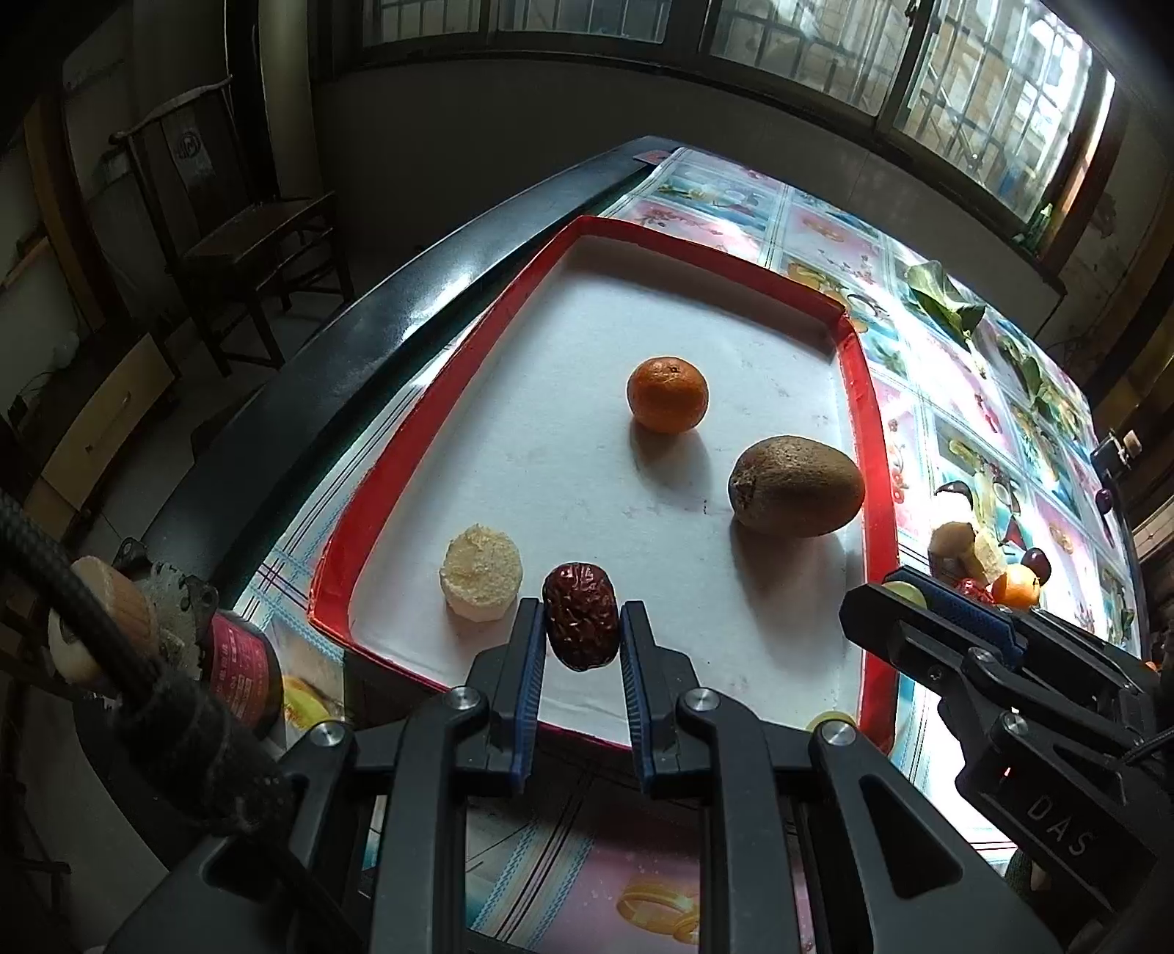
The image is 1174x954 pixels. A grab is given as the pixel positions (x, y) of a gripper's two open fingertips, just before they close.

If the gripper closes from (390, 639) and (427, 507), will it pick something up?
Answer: No

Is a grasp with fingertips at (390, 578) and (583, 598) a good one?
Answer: Yes

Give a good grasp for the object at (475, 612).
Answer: [[415, 600], [551, 572]]

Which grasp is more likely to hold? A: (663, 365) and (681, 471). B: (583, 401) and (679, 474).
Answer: A

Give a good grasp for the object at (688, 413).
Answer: [[620, 377], [707, 448]]

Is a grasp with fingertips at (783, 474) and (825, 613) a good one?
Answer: No

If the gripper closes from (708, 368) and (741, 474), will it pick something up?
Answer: No

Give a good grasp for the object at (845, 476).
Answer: [[704, 488], [857, 522]]

